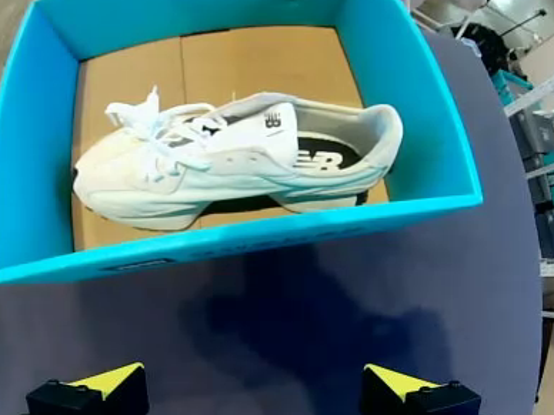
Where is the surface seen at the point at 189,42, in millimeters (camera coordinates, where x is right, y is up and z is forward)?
(-108, 223, 341)

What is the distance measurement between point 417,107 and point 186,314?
0.303 meters

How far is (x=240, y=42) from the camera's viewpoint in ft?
1.149

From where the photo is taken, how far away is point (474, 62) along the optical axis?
0.430 m

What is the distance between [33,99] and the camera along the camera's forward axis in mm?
213

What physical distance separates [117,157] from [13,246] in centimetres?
11.7

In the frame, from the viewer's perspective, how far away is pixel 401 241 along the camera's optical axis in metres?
0.323

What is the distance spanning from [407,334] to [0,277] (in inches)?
15.42

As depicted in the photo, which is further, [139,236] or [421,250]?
[421,250]

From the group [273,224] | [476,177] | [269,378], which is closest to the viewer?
[273,224]

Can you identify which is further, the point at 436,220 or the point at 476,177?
the point at 436,220

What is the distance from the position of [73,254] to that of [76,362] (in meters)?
0.201

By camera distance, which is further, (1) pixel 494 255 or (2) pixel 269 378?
(1) pixel 494 255

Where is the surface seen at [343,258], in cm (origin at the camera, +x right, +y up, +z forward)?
(7.1, -5.3, 30.9)

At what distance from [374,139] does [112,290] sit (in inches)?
11.52

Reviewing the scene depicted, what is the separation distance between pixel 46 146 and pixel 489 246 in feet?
1.812

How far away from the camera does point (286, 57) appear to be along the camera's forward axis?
1.159ft

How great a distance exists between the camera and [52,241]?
0.766ft

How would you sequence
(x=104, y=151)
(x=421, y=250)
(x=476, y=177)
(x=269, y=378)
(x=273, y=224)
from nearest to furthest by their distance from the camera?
(x=273, y=224) → (x=476, y=177) → (x=104, y=151) → (x=269, y=378) → (x=421, y=250)

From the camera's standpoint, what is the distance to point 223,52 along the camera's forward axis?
0.344 m

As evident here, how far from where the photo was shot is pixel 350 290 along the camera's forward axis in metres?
0.304

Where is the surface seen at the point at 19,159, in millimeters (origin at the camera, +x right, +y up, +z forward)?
(-220, 55, 189)

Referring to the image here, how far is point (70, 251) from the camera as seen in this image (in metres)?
0.269
